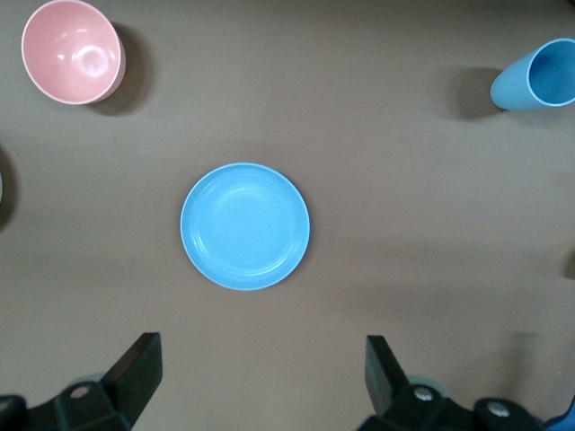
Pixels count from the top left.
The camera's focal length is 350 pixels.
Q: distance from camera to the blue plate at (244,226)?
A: 55.2cm
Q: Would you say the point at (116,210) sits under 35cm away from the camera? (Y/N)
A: N
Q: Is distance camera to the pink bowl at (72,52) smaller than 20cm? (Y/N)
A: N
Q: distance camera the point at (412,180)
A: 54.1cm
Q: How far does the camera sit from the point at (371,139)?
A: 53.3cm
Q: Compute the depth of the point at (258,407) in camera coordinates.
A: 60.4cm
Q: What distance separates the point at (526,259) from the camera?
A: 55.6cm
